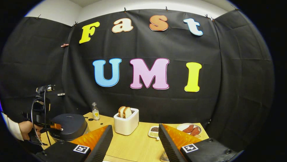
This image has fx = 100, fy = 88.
Find the distance between the cooker near (70, 126) and the camera. Answer in millimetres.
Answer: roughly 305mm
How far away does the white toaster near (126, 123) sit from the point where this was shot in millimetres?
Answer: roughly 520mm
Pick the nearer of the small bottle near (95, 110) and the spot at (161, 56).
Answer: the small bottle near (95, 110)
What depth would a depth sensor at the camera report for the spot at (146, 113) in millimetres?
Answer: roughly 842mm
Depth estimate for the spot at (177, 110), please. Answer in millimetres.
Answer: roughly 817mm
Work out which of the spot at (156, 79) and the spot at (136, 125) is closer to the camera.
Answer: the spot at (136, 125)
what's the real distance the white toaster near (126, 123) to the cooker near (70, 126)
Answer in millimetres.
Answer: roughly 334mm
